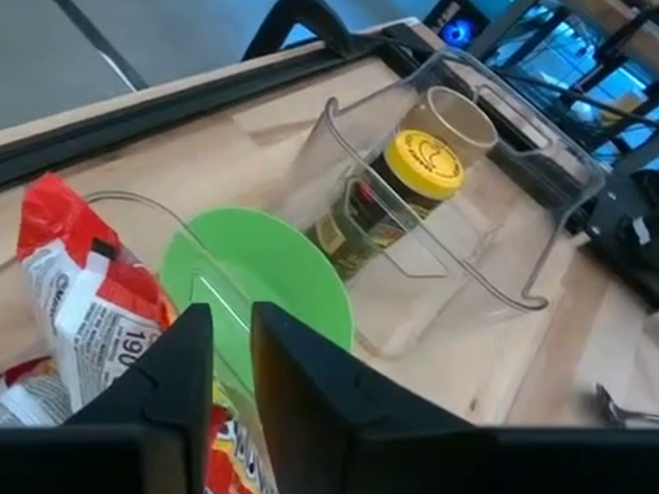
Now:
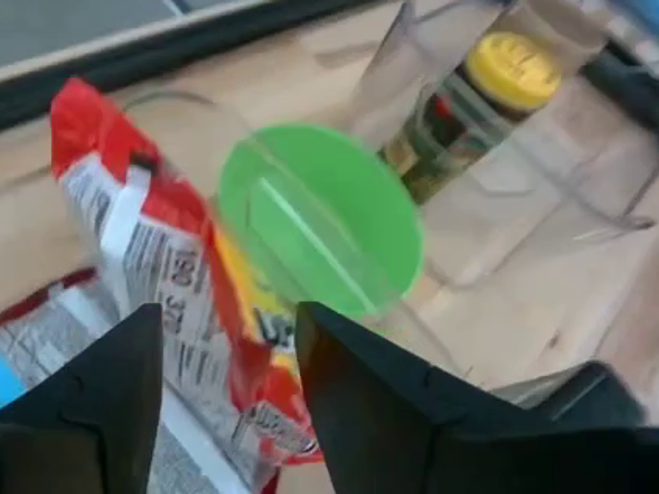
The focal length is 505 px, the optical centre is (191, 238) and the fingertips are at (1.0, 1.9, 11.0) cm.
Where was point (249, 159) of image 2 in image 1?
[186, 249]
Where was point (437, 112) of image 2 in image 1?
[360, 198]
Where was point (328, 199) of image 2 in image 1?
[264, 277]
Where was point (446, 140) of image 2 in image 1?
[367, 225]
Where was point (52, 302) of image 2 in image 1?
out of view
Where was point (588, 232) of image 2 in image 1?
[492, 310]
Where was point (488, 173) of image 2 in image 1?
[405, 253]
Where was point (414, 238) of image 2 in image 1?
[345, 310]
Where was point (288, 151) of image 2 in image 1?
[226, 233]
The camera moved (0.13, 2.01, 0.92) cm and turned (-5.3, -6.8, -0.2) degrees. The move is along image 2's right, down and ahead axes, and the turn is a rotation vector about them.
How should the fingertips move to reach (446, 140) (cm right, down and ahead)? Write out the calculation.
In image 1: (367, 225)
Lens distortion: small
Without the rotation = (367, 225) rotated by (5.3, 6.8, 0.2) degrees = (439, 177)
Shift in y = 177 - 140 = 37 px
Pixels from centre = 177 - 238 = -61 px
Depth = (focal length * move down - pixels from centre * move ahead) / shift = (505 * 2.01 - (-61) * 0.92) / 37 = (1015.05 - (-56.12)) / 37 = 1071.17 / 37 = 29.0 cm
Right of the camera ~ 14.8 cm
Down from the camera ~ -5.7 cm
Offset = (right, down, depth) - fingertips = (14.8, -5.7, 29.0) - (1.0, 1.9, 11.0) = (13.8, -7.6, 18.0) cm
If I closed now, would that point be between the fingertips? no
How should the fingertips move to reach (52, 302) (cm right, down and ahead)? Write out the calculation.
In image 1: out of view, so can't triangulate
Estimated depth ~ 21.2 cm
Right of the camera = (x - centre x) * depth / focal length = (52 - 191) * 21.2 / 505 = -5.8 cm
Down from the camera = (y - centre y) * depth / focal length = (302 - 238) * 21.2 / 505 = 2.7 cm
Offset = (right, down, depth) - fingertips = (-5.8, 2.7, 21.2) - (1.0, 1.9, 11.0) = (-6.8, 0.8, 10.2) cm
If I closed now, would that point be between the fingertips? no
